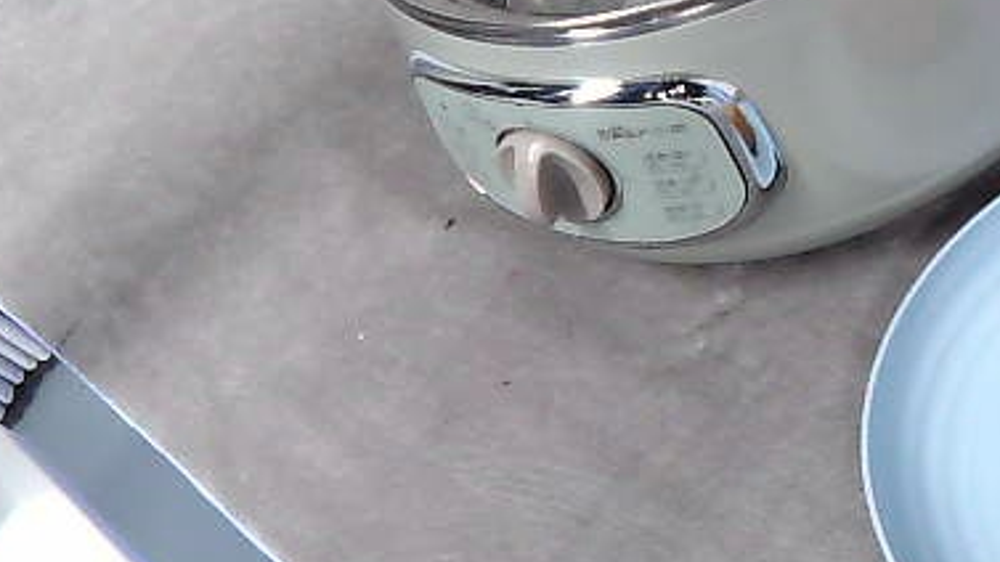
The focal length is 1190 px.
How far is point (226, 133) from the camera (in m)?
0.60
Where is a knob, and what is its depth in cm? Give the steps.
Pixel: (558, 181)
Endpoints: (497, 153), (608, 209)
Size in the image = sqrt((608 - 497)^2 + (209 - 153)^2) = 124 px
Physical size ≈ 3.9 cm
Distance from the camera = focal length * physical size / size in the image = 1190 * 3.9 / 124 = 37.4 cm
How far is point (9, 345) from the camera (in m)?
1.73
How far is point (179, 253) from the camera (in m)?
0.58
